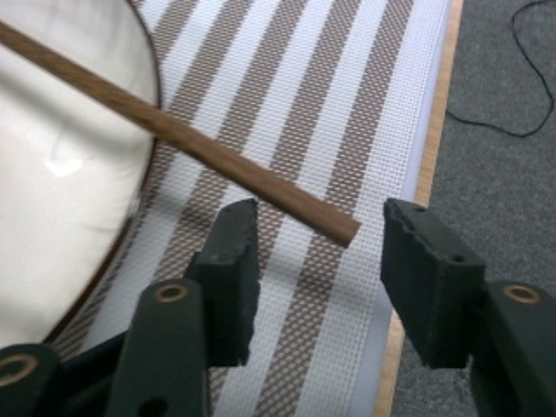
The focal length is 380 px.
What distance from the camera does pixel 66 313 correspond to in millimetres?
88

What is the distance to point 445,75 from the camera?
17.5 centimetres

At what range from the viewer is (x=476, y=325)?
6.8 cm

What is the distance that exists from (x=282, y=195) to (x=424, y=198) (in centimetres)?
9.3

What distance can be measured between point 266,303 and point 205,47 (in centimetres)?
10.8

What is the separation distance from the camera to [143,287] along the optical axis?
123 mm

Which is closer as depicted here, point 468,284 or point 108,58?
point 468,284

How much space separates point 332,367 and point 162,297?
0.223ft

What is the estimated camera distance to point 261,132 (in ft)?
0.472

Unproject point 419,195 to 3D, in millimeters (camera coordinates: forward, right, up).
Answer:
(156, 59, 5)

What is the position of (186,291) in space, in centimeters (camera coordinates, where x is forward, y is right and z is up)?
(6.9, -1.7, -1.5)

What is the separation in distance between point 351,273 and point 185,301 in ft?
0.235

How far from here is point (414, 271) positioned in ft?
0.254

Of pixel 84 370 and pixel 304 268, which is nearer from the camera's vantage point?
pixel 84 370

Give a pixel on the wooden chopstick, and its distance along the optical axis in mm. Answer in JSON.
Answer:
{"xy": [155, 122], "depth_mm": 91}

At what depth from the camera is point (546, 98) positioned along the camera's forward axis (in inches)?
36.09

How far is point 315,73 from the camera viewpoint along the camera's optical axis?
15.4 cm

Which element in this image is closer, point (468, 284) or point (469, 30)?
point (468, 284)
